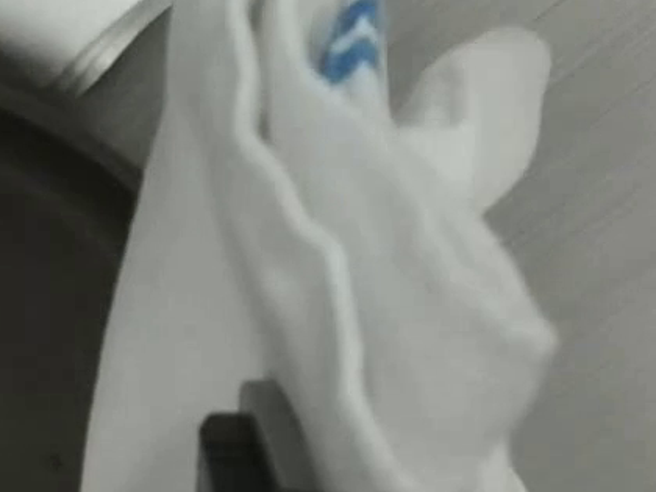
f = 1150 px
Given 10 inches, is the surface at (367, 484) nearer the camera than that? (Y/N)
Y.
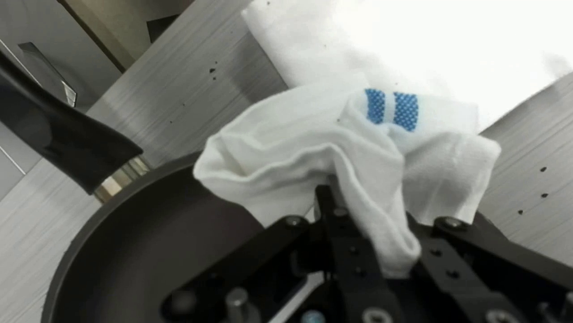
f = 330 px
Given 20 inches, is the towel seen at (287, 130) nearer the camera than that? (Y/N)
Y.
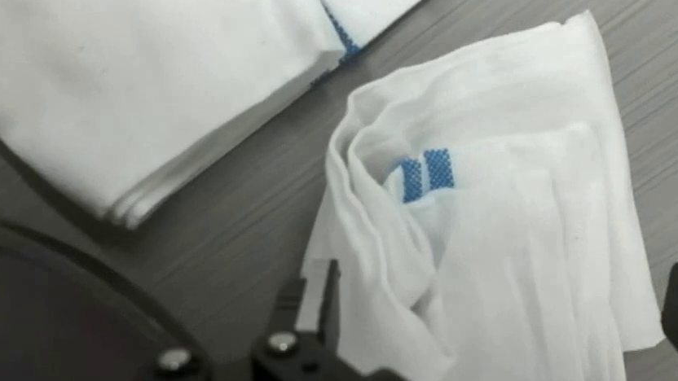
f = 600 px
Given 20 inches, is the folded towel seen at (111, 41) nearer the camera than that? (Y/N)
Y.
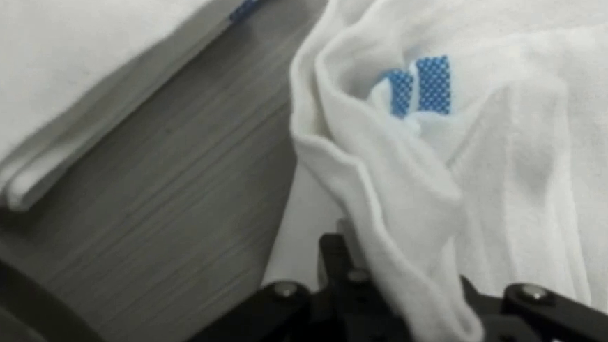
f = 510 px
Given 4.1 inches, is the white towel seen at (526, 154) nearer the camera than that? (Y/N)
N.
